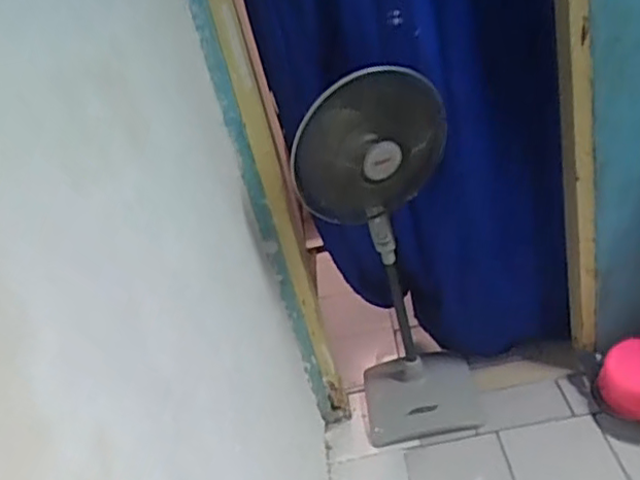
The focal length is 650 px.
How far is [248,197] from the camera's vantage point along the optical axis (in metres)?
1.59

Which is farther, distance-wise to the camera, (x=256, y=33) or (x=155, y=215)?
(x=155, y=215)

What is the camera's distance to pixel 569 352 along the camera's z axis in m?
2.13

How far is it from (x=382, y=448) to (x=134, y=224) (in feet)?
3.18

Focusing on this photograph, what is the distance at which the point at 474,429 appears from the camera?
1.86 m

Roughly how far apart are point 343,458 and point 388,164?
941 mm

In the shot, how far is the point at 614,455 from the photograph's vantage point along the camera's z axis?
70.62 inches

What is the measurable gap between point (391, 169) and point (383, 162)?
4.3cm

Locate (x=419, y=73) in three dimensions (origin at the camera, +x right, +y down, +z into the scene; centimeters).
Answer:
(19.5, -32.4, 127.5)

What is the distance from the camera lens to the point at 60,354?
2.06 metres

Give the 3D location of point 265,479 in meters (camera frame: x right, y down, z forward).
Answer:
(-0.145, 0.638, 1.742)

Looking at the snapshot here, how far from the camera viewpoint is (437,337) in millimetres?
2208

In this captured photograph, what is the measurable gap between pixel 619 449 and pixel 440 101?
44.98 inches

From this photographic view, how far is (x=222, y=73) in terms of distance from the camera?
1490 millimetres

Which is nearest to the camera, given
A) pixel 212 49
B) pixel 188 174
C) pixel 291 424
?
pixel 212 49

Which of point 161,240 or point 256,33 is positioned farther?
point 161,240

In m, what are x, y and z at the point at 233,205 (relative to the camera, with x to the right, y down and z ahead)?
(-0.211, -0.084, 1.596)

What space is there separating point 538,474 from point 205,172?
1189 mm

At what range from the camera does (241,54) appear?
1.62 m

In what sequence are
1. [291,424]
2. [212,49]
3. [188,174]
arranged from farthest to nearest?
[291,424]
[188,174]
[212,49]

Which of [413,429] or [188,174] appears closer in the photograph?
[188,174]

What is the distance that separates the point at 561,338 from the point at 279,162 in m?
1.13

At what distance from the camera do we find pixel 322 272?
2460 mm
